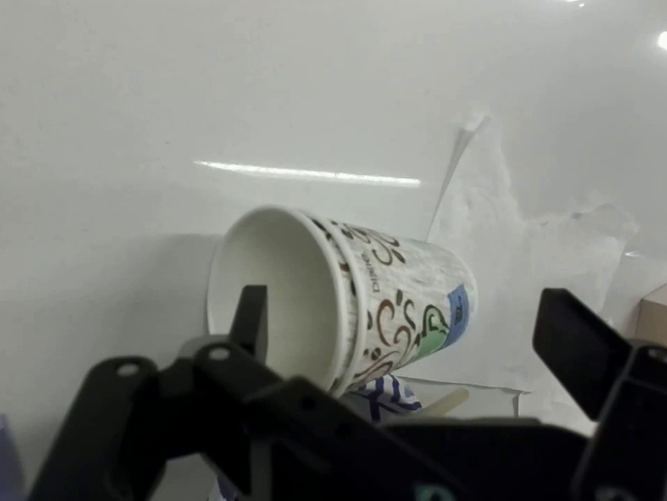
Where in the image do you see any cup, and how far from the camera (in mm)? (388, 298), 208 mm
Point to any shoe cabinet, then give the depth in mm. Not in frame.
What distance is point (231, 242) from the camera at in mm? 237
